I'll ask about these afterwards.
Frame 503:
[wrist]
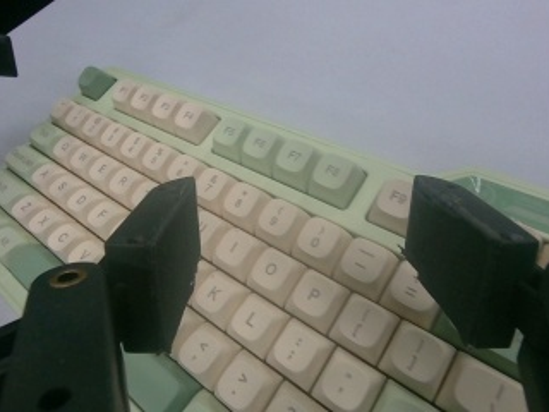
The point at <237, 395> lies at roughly 0.118 meters from the camera.
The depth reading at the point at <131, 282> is 0.071 meters.
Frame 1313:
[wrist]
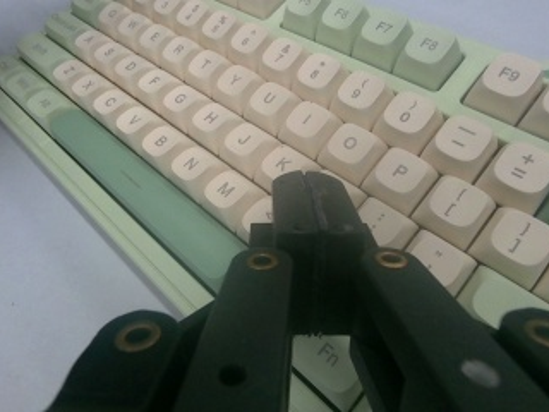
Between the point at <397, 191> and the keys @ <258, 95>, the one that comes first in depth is the point at <397, 191>.
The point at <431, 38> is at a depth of 0.127 meters.
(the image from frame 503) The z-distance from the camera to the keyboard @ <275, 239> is 0.143 meters.
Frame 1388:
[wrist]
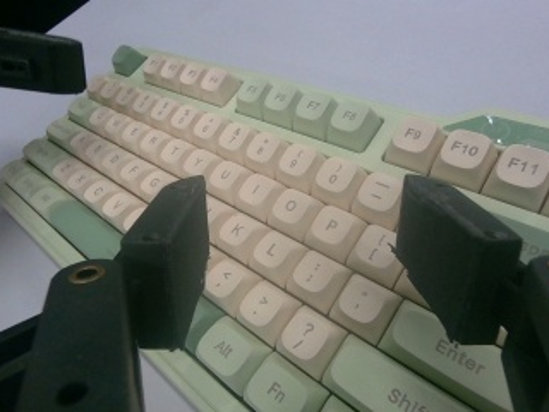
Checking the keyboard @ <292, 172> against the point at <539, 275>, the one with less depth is the point at <539, 275>.
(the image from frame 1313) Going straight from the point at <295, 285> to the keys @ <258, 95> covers 0.085 meters.
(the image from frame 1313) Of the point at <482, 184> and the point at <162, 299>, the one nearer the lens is the point at <482, 184>.
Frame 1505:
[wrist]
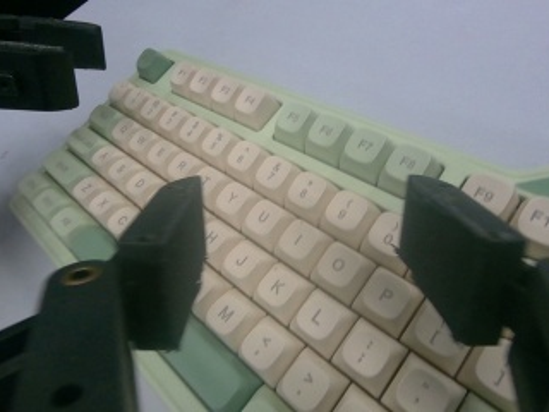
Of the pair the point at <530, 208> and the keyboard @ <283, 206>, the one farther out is the keyboard @ <283, 206>.
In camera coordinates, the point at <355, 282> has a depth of 0.126 meters.
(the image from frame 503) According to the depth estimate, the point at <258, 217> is 0.150 meters from the camera.
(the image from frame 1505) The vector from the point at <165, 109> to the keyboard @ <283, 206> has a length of 0.096 meters.
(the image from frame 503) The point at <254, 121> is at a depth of 0.182 meters.
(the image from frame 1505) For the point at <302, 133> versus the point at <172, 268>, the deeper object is the point at <302, 133>.
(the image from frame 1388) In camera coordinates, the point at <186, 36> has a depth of 0.320 meters.
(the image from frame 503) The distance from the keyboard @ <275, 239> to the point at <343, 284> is 0.031 meters.
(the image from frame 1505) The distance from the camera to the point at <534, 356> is 0.062 meters.
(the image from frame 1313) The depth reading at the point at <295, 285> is 0.082 meters.
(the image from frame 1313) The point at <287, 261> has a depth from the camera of 0.074 meters.
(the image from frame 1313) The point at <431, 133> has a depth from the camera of 0.118 meters.
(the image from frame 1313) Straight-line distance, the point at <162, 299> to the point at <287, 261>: 0.084 meters.
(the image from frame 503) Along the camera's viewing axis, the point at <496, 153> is 0.178 meters out.
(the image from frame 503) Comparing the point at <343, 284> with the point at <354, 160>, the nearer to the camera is the point at <343, 284>.
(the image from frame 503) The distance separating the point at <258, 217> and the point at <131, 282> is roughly 0.082 meters.
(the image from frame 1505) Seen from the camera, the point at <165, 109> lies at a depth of 0.204 meters.
